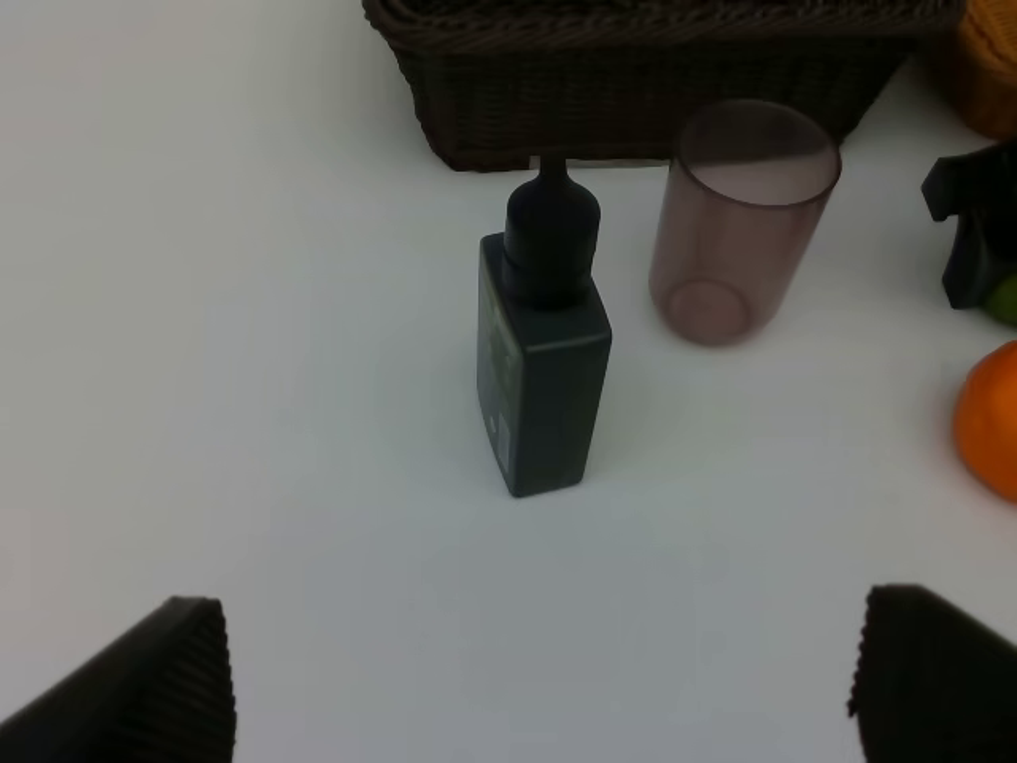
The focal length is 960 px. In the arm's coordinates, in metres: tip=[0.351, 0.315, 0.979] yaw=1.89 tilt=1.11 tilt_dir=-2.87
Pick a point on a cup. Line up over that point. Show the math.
Cup: at (739, 223)
Spot straight below the gripper: below the picture
Offset right in the picture ≈ 0.100 m
Offset up in the picture ≈ 0.245 m
Picture right, in the arm's axes = (cos(yaw), sin(yaw)) = (cos(1.89), sin(1.89)) = (-0.314, 0.949)
Picture up, in the arm's axes = (-sin(yaw), cos(yaw)) = (-0.949, -0.314)
Move = offset right * picture right + offset up * picture up = 0.100 * (-0.314, 0.949) + 0.245 * (-0.949, -0.314) = (-0.264, 0.018) m
New position = tip + move = (0.351, 0.315) + (-0.264, 0.018) = (0.087, 0.333) m
Distance to move = sqrt((-0.264)^2 + 0.018^2) = 0.265 m
Already lined up (within 0.02 m)? 0.265 >= 0.02, so no
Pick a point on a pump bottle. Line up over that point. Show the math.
Pump bottle: at (544, 366)
Spot straight below the gripper: below the picture
Offset right in the picture ≈ 0.019 m
Offset up in the picture ≈ 0.167 m
Picture right, in the arm's axes = (cos(yaw), sin(yaw)) = (cos(1.89), sin(1.89)) = (-0.314, 0.949)
Picture up, in the arm's axes = (-sin(yaw), cos(yaw)) = (-0.949, -0.314)
Move = offset right * picture right + offset up * picture up = 0.019 * (-0.314, 0.949) + 0.167 * (-0.949, -0.314) = (-0.164, -0.034) m
New position = tip + move = (0.351, 0.315) + (-0.164, -0.034) = (0.187, 0.281) m
Distance to move = sqrt((-0.164)^2 + (-0.034)^2) = 0.167 m
Already lined up (within 0.02 m)? 0.167 >= 0.02, so no
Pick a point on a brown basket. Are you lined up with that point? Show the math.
Brown basket: at (636, 81)
Spot straight below the gripper: below the picture
Offset right in the picture ≈ 0.071 m
Offset up in the picture ≈ 0.365 m
Picture right, in the arm's axes = (cos(yaw), sin(yaw)) = (cos(1.89), sin(1.89)) = (-0.314, 0.949)
Picture up, in the arm's axes = (-sin(yaw), cos(yaw)) = (-0.949, -0.314)
Move = offset right * picture right + offset up * picture up = 0.071 * (-0.314, 0.949) + 0.365 * (-0.949, -0.314) = (-0.369, -0.047) m
New position = tip + move = (0.351, 0.315) + (-0.369, -0.047) = (-0.018, 0.268) m
Distance to move = sqrt((-0.369)^2 + (-0.047)^2) = 0.372 m
Lined up (within 0.02 m)? 0.372 >= 0.02, so no
